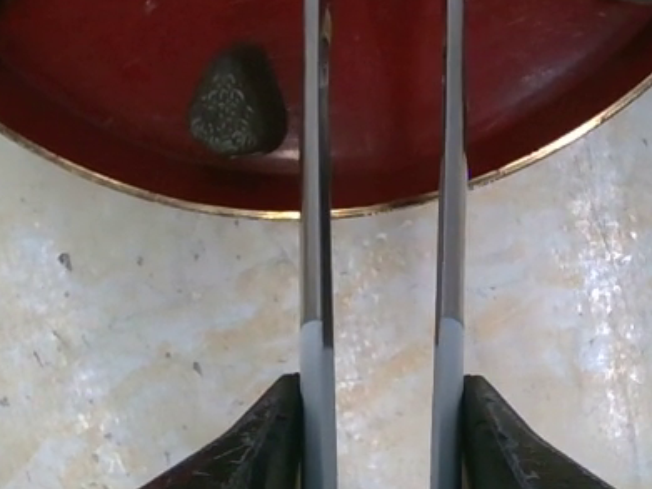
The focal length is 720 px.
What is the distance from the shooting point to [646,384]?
0.751 ft

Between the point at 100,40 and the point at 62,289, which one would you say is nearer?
the point at 100,40

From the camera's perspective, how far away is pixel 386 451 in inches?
9.74

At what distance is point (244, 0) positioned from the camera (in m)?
0.225

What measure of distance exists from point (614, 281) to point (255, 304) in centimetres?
11.9

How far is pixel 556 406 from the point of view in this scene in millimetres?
235

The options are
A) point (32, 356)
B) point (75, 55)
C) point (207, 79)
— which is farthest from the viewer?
point (32, 356)

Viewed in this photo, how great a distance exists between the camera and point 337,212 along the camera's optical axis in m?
0.208

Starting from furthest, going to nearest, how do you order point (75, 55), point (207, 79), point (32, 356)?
point (32, 356)
point (75, 55)
point (207, 79)

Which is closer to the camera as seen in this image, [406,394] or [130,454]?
[406,394]

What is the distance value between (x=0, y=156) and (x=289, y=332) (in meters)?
0.110

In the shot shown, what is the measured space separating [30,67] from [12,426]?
0.126 meters

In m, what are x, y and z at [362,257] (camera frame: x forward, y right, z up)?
(0.237, 0.013, -0.005)

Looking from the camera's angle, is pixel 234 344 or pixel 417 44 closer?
pixel 417 44

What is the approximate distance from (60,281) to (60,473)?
0.072 meters

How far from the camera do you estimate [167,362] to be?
25.4 centimetres

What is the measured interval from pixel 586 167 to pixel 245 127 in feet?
0.343

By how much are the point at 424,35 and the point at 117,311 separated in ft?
0.447

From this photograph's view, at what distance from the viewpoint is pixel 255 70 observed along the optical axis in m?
0.220

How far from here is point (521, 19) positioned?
0.213 m

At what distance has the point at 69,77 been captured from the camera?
0.237m

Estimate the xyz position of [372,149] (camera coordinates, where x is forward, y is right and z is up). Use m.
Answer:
(0.226, 0.015, 0.029)

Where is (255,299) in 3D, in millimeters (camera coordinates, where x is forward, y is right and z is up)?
(245, -23, -19)
